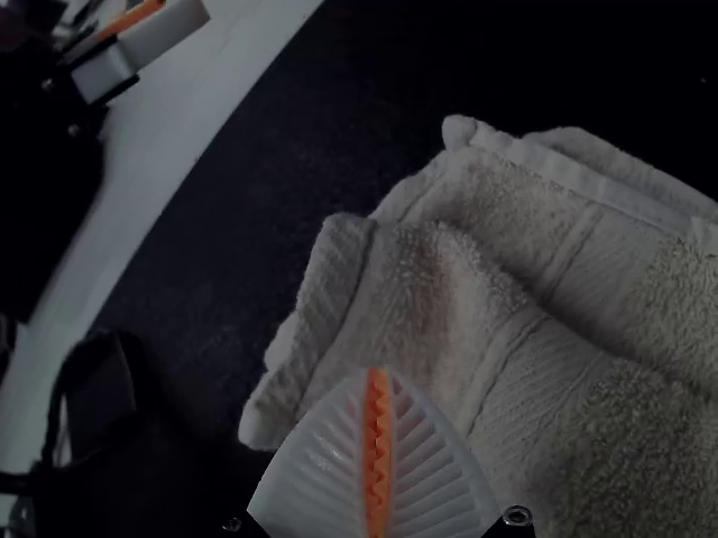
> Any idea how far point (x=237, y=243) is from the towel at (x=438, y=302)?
Around 8.5 inches.
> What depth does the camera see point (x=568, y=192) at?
It's about 6.8 inches away.
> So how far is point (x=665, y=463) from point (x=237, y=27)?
That's roughly 22.8 inches.
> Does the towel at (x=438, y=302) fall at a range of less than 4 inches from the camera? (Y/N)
N
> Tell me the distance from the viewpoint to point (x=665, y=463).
Its depth is about 4.8 inches.
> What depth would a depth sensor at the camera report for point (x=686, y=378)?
5.3 inches or so.
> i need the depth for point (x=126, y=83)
Its depth is about 7.3 inches.
